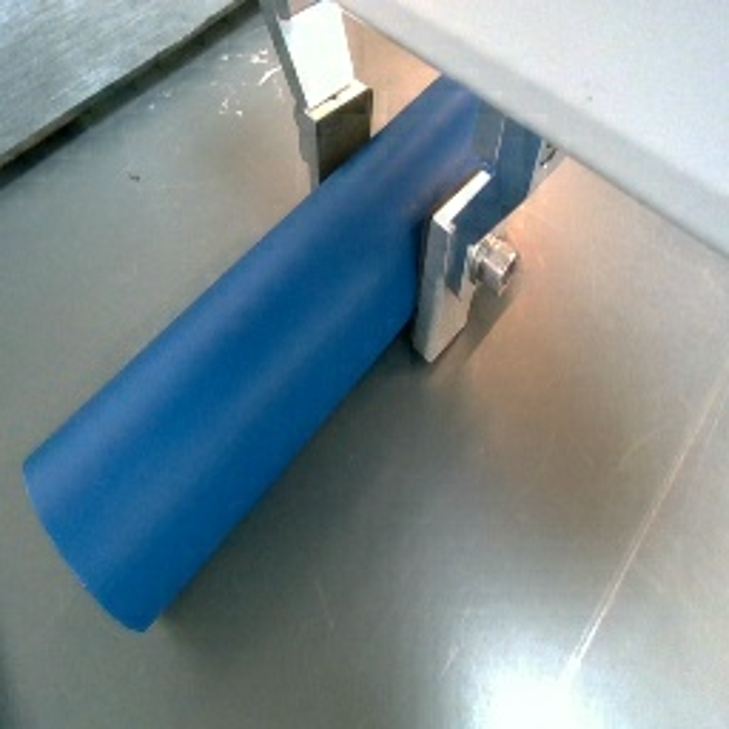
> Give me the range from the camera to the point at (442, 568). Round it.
0.11 meters
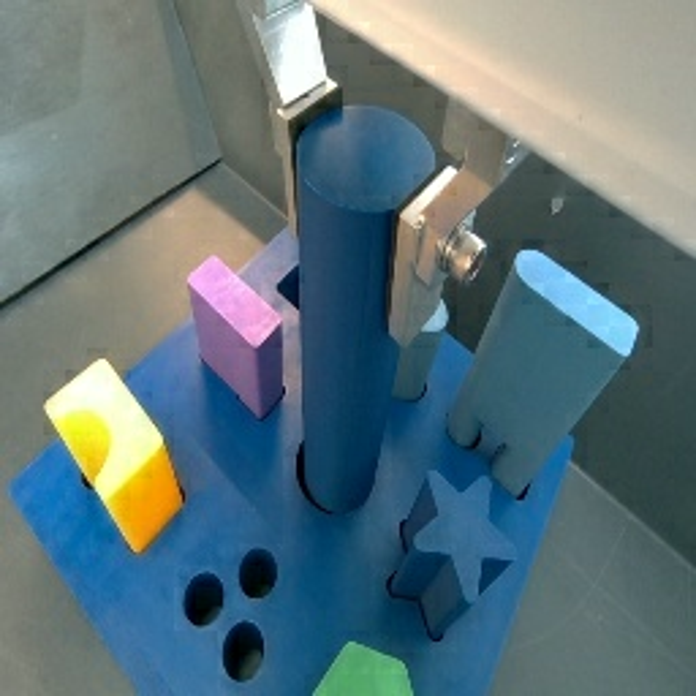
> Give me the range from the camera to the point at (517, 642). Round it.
0.25 meters
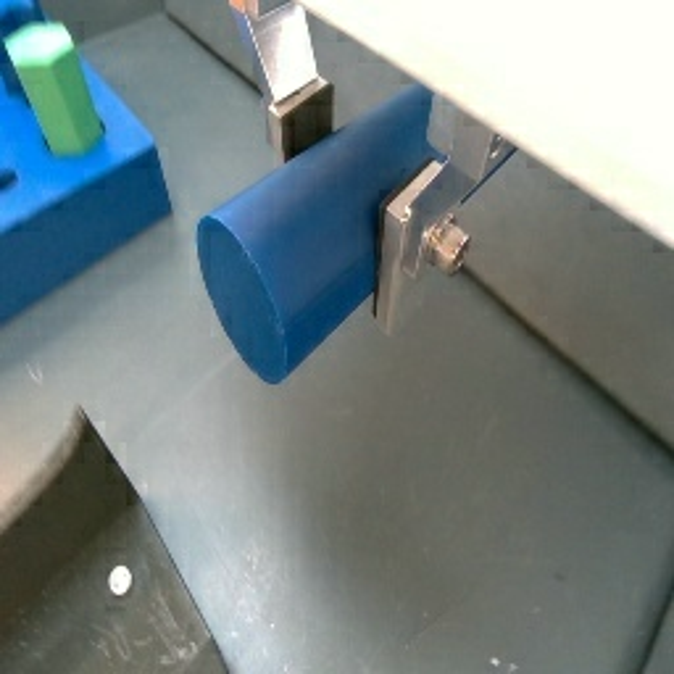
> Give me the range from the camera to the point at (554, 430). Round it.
0.26 meters
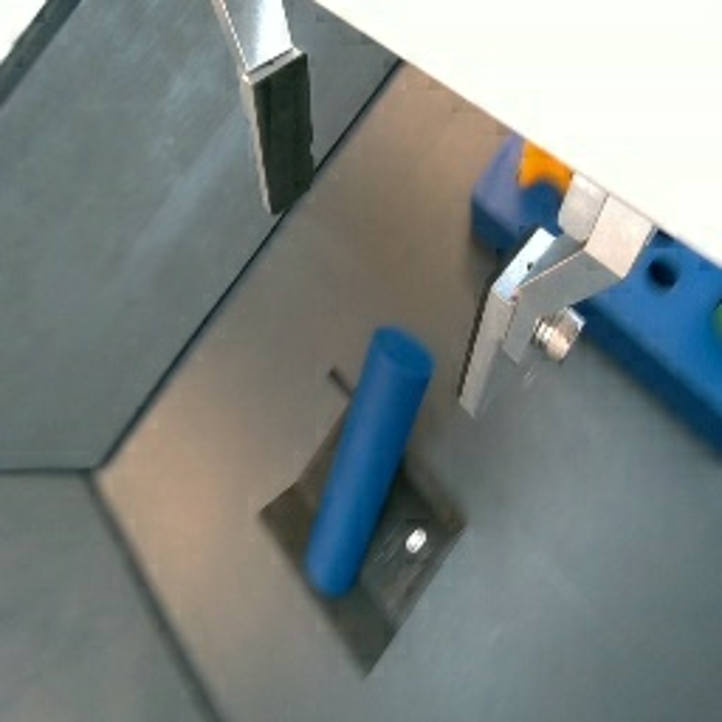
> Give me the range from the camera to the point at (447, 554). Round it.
0.33 meters
